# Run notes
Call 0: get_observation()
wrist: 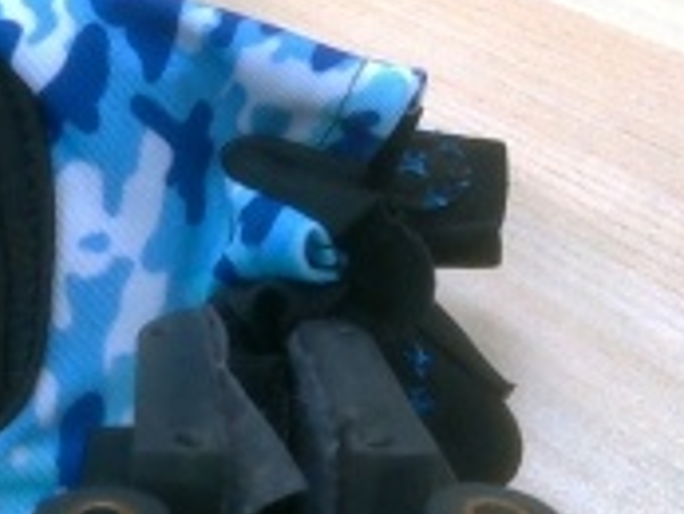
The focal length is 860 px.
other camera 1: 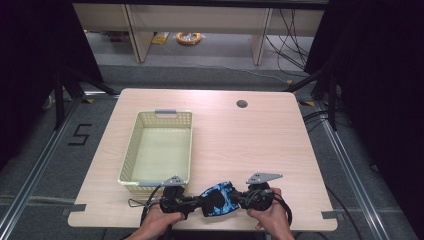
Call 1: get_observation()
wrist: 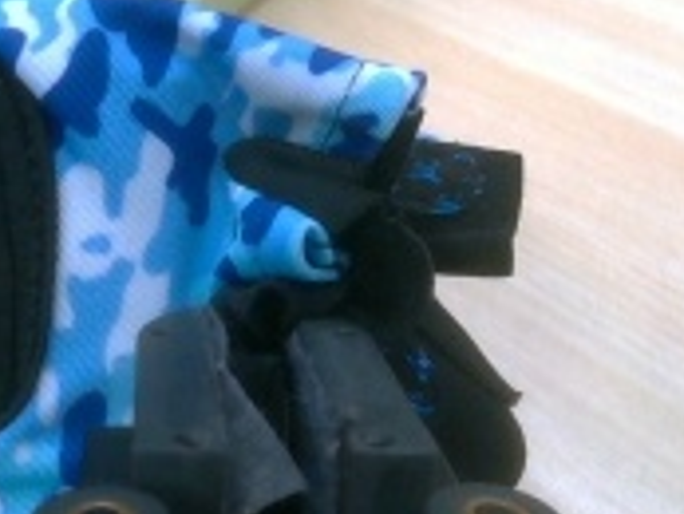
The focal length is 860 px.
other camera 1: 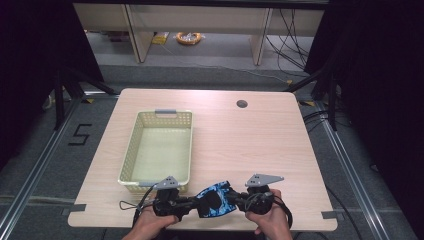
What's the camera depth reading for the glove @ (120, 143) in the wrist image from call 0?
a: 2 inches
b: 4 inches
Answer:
b
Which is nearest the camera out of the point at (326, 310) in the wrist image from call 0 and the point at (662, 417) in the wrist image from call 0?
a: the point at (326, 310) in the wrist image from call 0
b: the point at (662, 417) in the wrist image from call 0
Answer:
a
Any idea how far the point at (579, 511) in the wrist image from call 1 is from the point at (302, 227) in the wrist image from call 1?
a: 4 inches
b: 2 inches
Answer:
a
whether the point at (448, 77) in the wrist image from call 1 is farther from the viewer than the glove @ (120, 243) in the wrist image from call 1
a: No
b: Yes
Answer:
b
